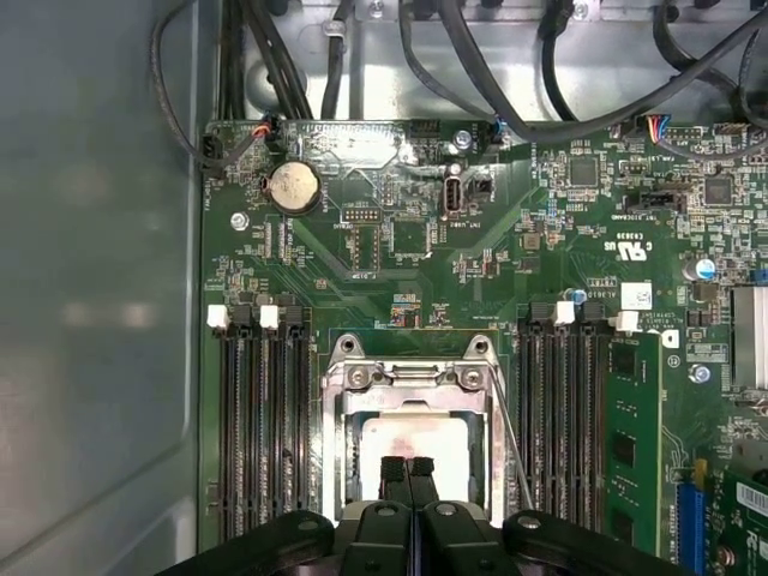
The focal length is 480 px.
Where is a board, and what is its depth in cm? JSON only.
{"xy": [606, 221], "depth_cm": 20.2}
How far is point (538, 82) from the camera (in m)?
0.216
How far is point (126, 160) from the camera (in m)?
0.148
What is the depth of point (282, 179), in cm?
19.7
